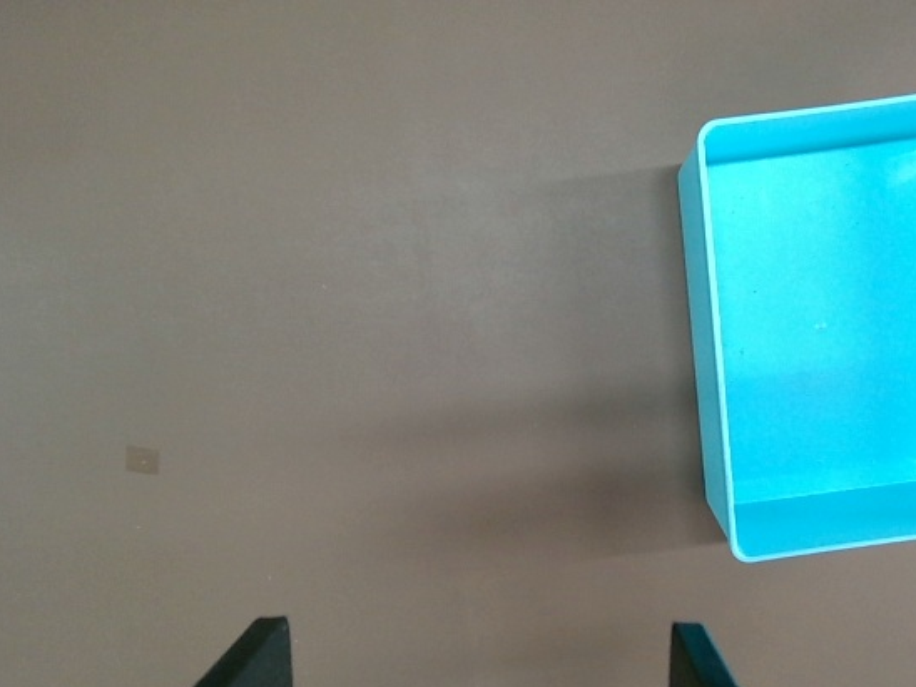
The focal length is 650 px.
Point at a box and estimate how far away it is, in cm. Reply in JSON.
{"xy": [834, 318], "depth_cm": 56.2}
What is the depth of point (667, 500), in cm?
57.8
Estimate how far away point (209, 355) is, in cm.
55.4
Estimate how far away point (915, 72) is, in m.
0.530
